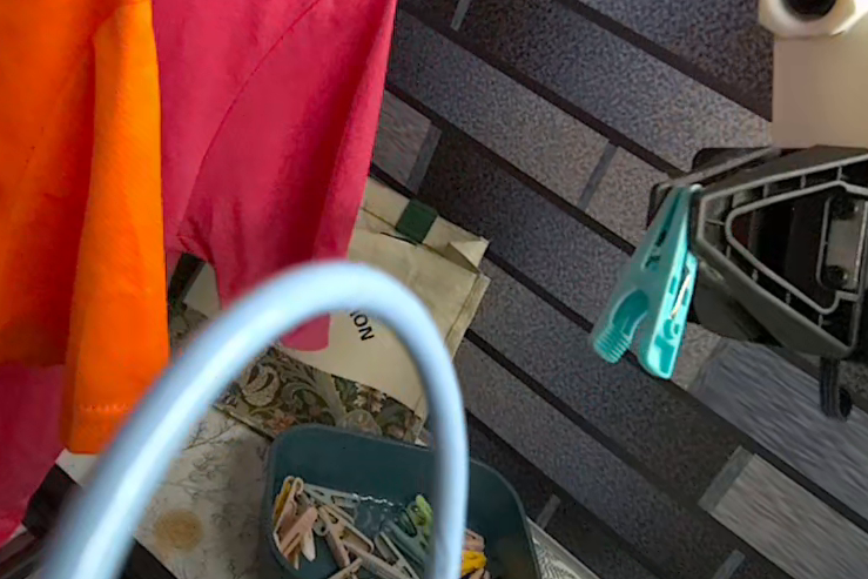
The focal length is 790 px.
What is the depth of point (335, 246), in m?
0.42
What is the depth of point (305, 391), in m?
0.77
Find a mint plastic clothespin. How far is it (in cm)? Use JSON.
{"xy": [650, 296], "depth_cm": 22.9}
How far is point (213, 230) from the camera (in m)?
0.44
